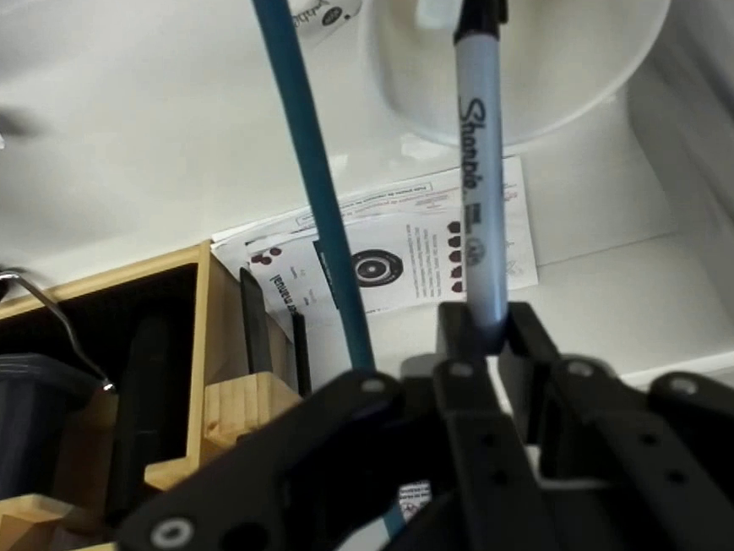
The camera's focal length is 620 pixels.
The grey Sharpie @ <481, 144> has a depth from the camera of 15.7 cm.
Measured from the camera, the farther of point <145, 96> and point <554, 528> is point <145, 96>.
The distance of the grey Sharpie @ <481, 144> from point <220, 193> is about 23.9 cm.
Seen from the camera, point <233, 211> lies at a depth of 37.8 cm.
